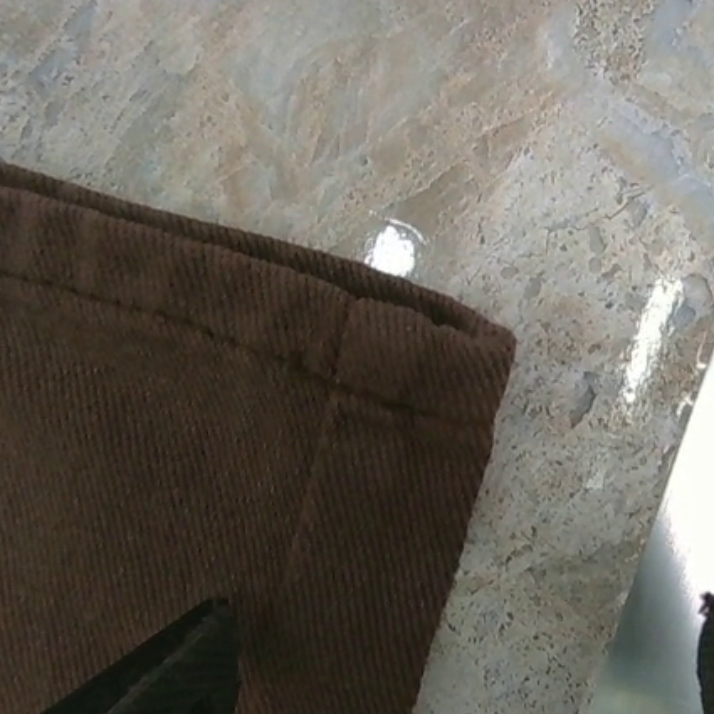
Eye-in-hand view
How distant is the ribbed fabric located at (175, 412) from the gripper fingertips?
around 55 millimeters
